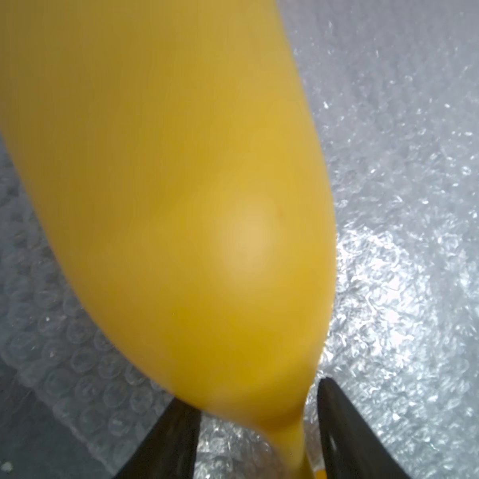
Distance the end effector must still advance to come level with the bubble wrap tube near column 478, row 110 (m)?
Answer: 0.117m ahead.
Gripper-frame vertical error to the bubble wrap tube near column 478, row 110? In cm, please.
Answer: Move the gripper 8.1cm up.
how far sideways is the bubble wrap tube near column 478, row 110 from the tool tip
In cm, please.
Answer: 13.4cm to the right, more or less.
